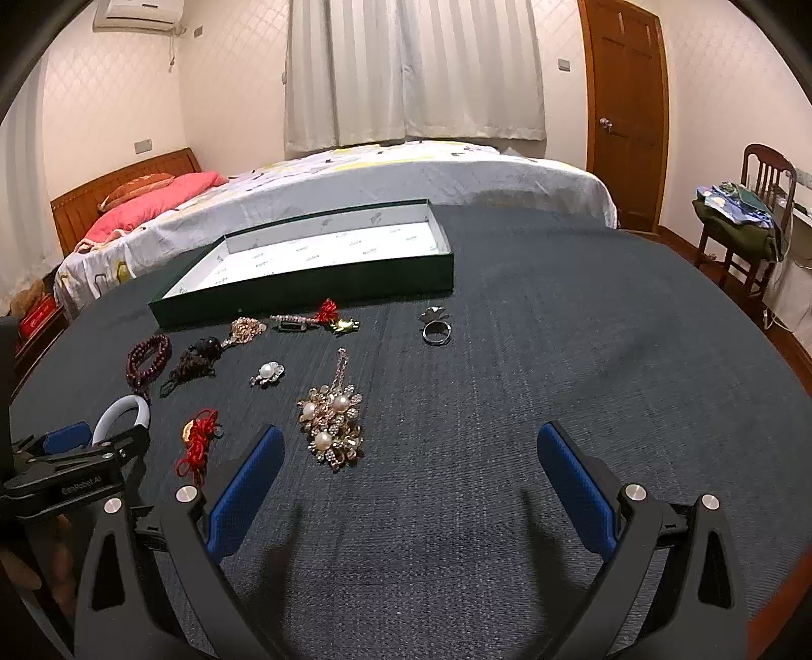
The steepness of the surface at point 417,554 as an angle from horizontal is 0°.
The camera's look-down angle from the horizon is 36°.
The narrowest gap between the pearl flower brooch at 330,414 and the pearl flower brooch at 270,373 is 4 cm.
